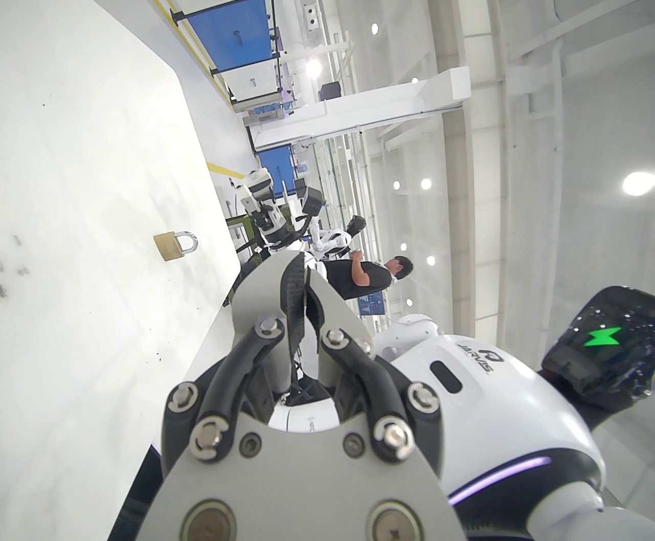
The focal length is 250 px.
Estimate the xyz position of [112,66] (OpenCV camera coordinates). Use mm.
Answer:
(-316, -331, 355)

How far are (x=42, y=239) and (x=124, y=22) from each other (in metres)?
2.384

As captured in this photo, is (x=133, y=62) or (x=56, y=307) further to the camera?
(x=133, y=62)

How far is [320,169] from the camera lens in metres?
5.803

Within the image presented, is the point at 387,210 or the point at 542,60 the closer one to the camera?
the point at 542,60

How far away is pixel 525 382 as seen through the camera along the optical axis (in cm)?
31.9

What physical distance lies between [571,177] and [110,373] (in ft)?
12.021

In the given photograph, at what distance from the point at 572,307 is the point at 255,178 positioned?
3755mm

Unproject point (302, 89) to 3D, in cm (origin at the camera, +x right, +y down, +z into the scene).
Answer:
(-15.4, -379.5, 493.9)

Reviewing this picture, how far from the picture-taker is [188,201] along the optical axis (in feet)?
1.807

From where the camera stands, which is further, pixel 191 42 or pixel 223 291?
pixel 191 42

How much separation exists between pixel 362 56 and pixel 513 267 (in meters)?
4.803

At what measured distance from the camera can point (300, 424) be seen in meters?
0.392

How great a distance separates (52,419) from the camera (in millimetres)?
177

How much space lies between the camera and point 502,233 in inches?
130.77

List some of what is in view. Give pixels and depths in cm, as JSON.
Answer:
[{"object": "padlock", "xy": [171, 245], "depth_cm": 39.8}]

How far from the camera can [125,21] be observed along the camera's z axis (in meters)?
1.493

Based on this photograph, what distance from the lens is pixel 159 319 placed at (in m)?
0.359
